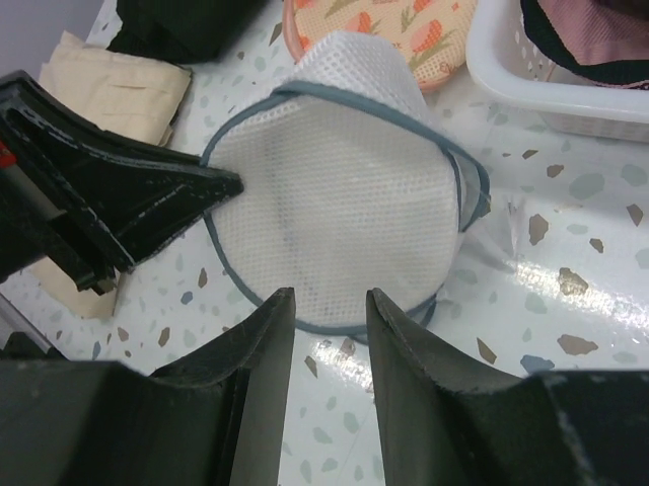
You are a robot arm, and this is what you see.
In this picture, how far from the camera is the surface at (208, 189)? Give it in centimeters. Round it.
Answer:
I'd say 24 cm.
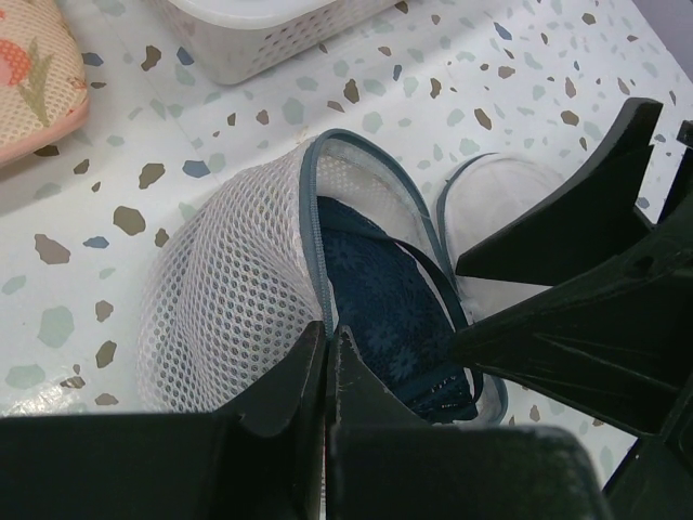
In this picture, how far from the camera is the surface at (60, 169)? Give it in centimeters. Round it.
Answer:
I'd say 23 cm.
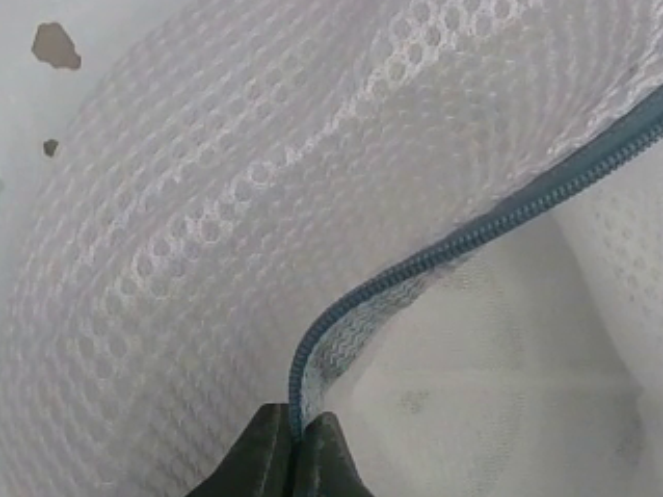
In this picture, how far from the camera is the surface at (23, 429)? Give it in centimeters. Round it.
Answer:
I'd say 16 cm.
